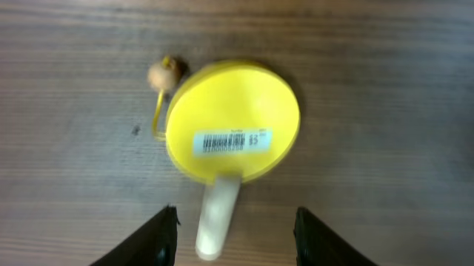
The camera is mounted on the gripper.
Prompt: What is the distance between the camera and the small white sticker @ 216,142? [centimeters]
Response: 9.1 cm

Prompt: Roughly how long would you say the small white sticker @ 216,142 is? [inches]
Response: 1.2 in

